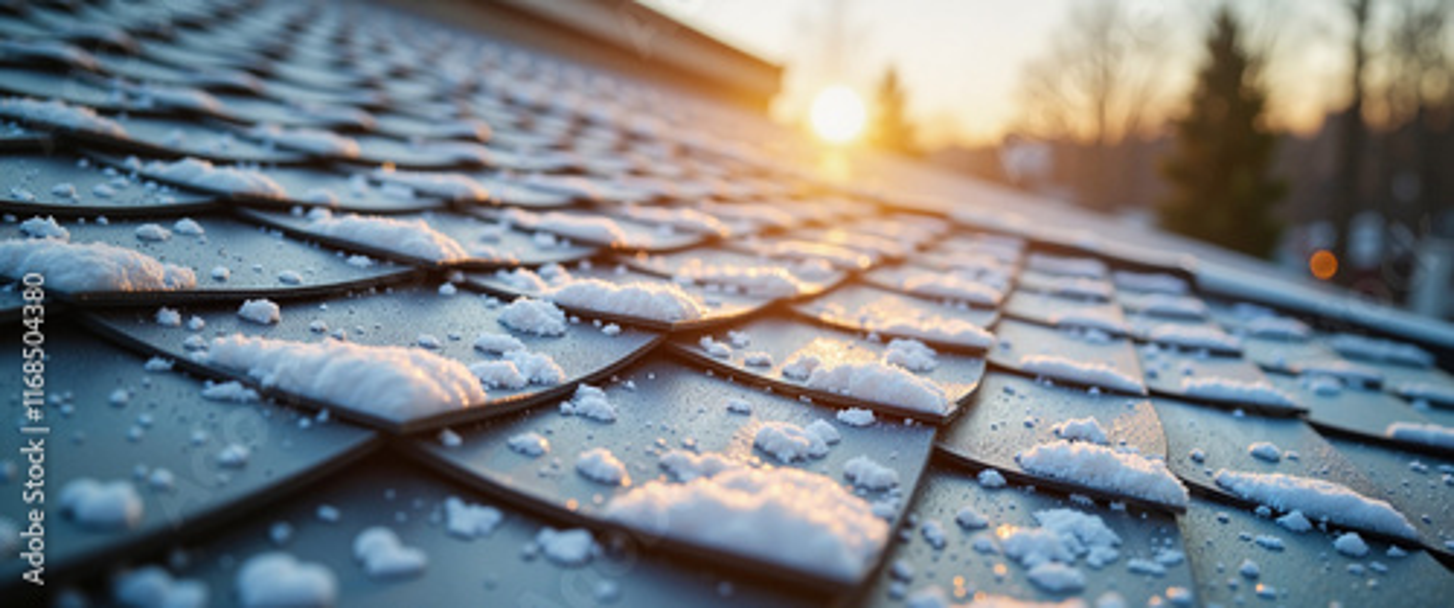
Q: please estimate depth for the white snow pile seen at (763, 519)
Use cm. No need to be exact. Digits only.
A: 44
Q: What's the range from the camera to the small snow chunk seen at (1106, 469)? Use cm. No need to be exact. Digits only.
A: 57
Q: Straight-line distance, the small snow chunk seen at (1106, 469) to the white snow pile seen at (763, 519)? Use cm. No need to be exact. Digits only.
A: 25
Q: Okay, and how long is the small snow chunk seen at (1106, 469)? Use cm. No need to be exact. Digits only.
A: 10
